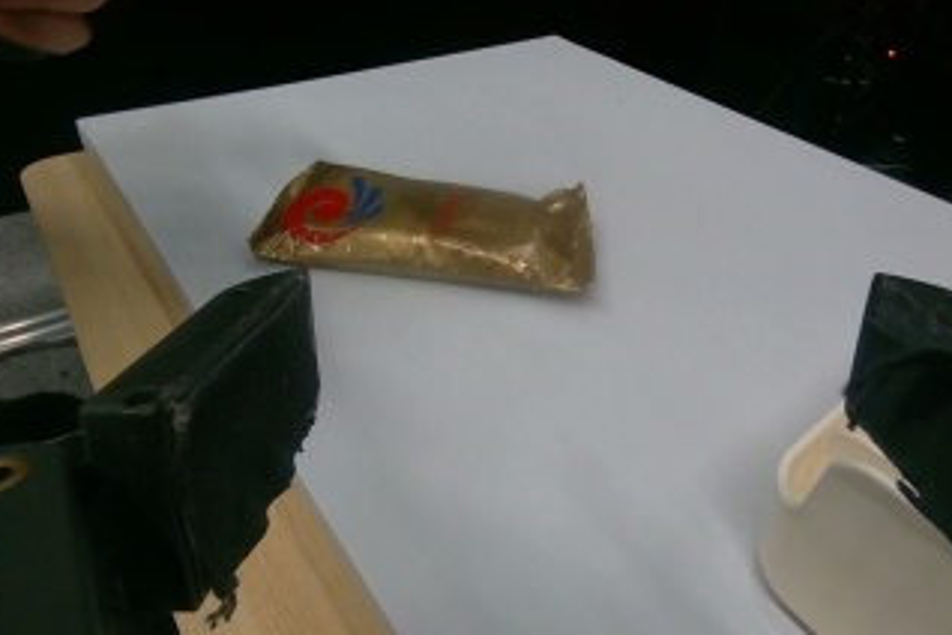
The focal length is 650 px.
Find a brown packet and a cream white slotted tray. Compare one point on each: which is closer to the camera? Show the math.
Brown packet: pixel (357, 220), depth ~ 37.6 cm
Cream white slotted tray: pixel (869, 576), depth ~ 18.7 cm
Depths: 18.7 < 37.6
Answer: cream white slotted tray
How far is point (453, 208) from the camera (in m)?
0.390
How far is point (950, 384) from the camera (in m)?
0.074
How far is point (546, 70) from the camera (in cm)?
66.3
